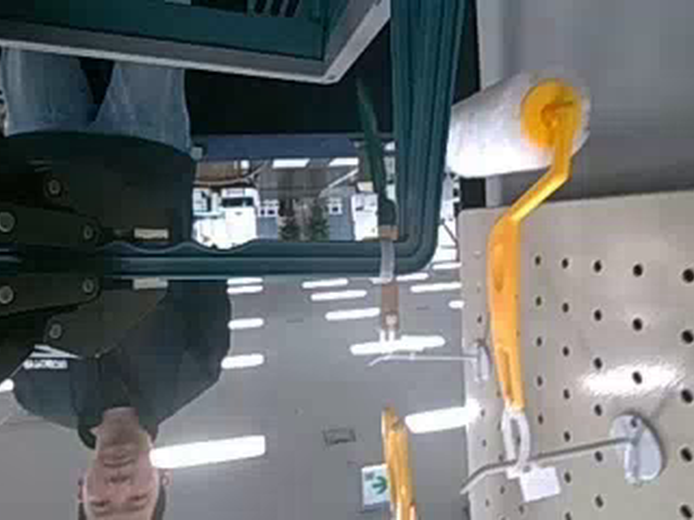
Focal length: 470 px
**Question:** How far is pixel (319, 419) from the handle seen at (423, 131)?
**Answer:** 391.6 centimetres.

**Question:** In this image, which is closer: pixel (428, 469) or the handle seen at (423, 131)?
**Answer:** The handle seen at (423, 131).

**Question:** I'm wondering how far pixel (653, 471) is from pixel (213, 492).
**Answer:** 362.6 centimetres.

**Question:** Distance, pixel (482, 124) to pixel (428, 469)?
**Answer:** 350.9 centimetres.

